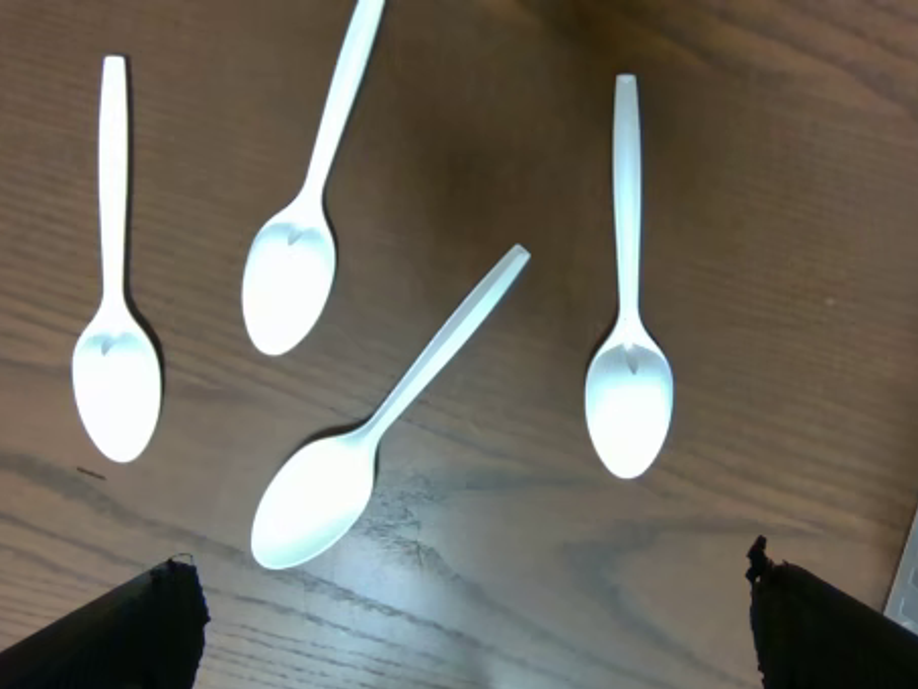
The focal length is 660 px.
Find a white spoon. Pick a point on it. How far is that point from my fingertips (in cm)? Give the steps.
Where the fingertips would meet: at (463, 599), depth ≈ 9.5 cm
White spoon: at (631, 375), depth ≈ 28.0 cm
Ahead = object depth - fingertip depth = 28.0 - 9.5 = 18.5 cm
Right of the fingertips ≈ 6.9 cm
Down from the fingertips ≈ -3.0 cm
Total distance = sqrt(ahead^2 + right^2 + down^2) = sqrt(18.5^2 + 6.9^2 + (-3.0)^2) = 20.0 cm
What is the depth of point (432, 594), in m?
0.288
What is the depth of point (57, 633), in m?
0.070
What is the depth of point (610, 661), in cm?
29.0
